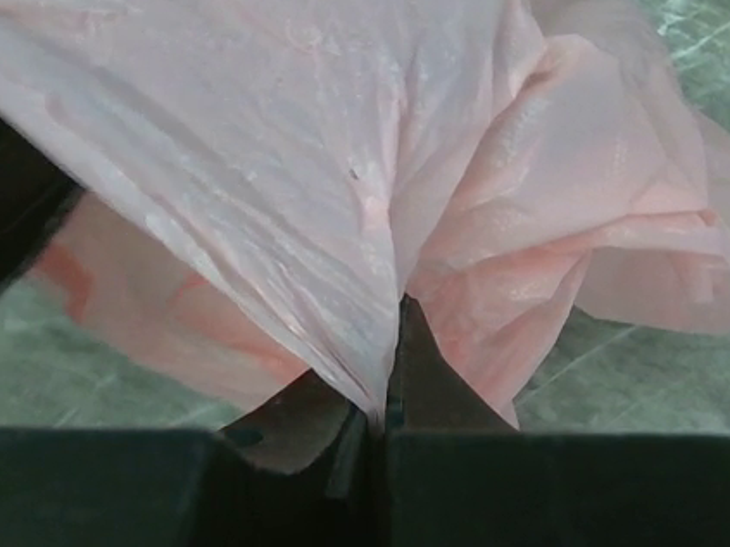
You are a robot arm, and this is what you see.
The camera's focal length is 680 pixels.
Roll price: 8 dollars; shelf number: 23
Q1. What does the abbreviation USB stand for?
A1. Universal Serial Bus

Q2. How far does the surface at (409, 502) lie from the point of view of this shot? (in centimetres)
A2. I'd say 3.3 cm.

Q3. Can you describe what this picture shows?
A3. A pale pink, crumpled plastic bag is pinched between dark gripper jaws above a grey-green surface with lighter streaks.

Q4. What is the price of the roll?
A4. 8 dollars

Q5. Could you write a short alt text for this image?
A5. Dark gripper jaws pinching a crumpled, translucent pink plastic bag.

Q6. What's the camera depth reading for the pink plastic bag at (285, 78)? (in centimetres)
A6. The camera is 15.4 cm from the pink plastic bag at (285, 78).

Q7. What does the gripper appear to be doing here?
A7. It appears to be gripping and holding a thin, crinkled piece of plastic.

